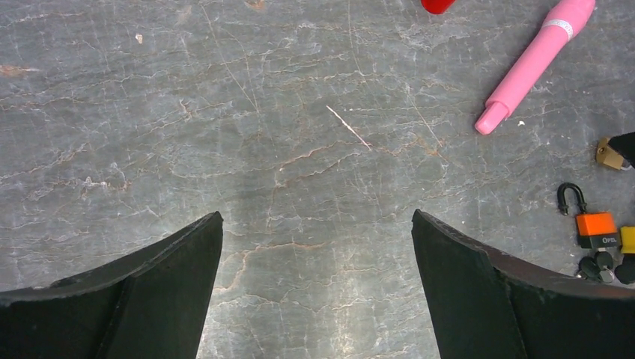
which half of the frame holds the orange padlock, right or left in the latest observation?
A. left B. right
B

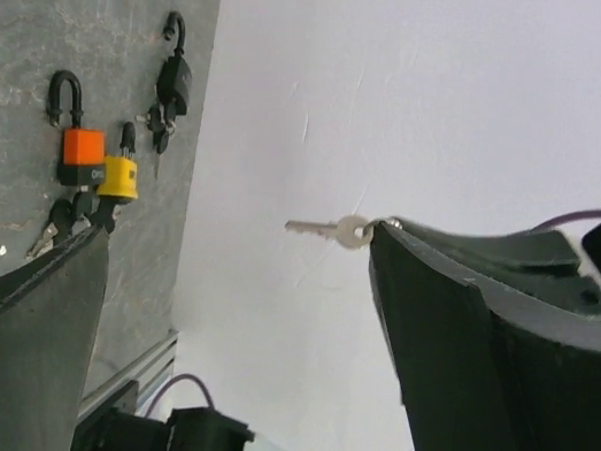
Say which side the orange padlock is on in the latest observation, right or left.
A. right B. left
B

